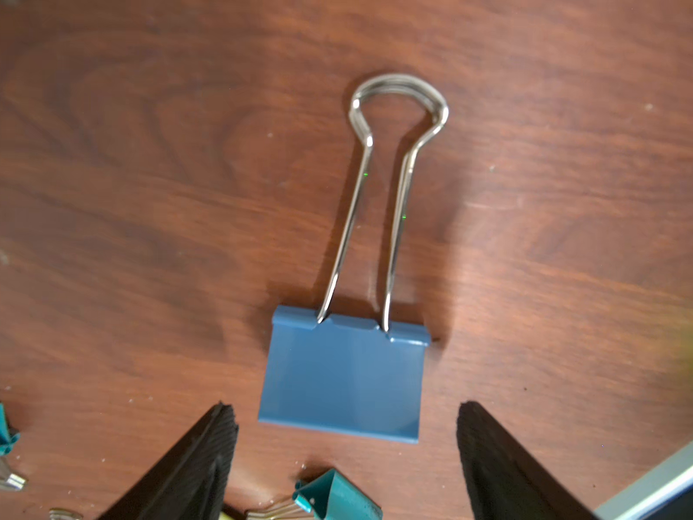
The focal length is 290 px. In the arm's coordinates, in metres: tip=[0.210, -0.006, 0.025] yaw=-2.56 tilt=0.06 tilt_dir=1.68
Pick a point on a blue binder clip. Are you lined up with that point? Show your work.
Blue binder clip: pixel (345, 365)
Going straight down, the gripper lands at: (350, 422)
Gap right in the picture ≈ -0.002 m
Gap up in the picture ≈ 0.019 m
Picture right, in the arm's axes = (cos(yaw), sin(yaw)) = (cos(-2.56), sin(-2.56)) = (-0.836, -0.549)
Picture up, in the arm's axes = (-sin(yaw), cos(yaw)) = (0.549, -0.836)
Move = gap right × picture right + gap up × picture up = -0.002 × (-0.836, -0.549) + 0.019 × (0.549, -0.836) = (0.012, -0.015) m
New position = tip + move = (0.210, -0.006) + (0.012, -0.015) = (0.222, -0.021) m
Distance to move = √(0.012² + (-0.015)²) = 0.019 m
Lined up (within 0.02 m)? 0.019 < 0.02, so yes
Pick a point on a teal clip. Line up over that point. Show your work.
Teal clip: pixel (328, 497)
Going straight down, the gripper lands at: (350, 422)
Gap right in the picture ≈ -0.011 m
Gap up in the picture ≈ -0.077 m
Picture right, in the arm's axes = (cos(yaw), sin(yaw)) = (cos(-2.56), sin(-2.56)) = (-0.836, -0.549)
Picture up, in the arm's axes = (-sin(yaw), cos(yaw)) = (0.549, -0.836)
Move = gap right × picture right + gap up × picture up = -0.011 × (-0.836, -0.549) + (-0.077) × (0.549, -0.836) = (-0.033, 0.070) m
New position = tip + move = (0.210, -0.006) + (-0.033, 0.070) = (0.177, 0.064) m
Distance to move = √((-0.033)² + 0.070²) = 0.077 m
Lined up already (within 0.02 m)? 0.077 ≥ 0.02, so no
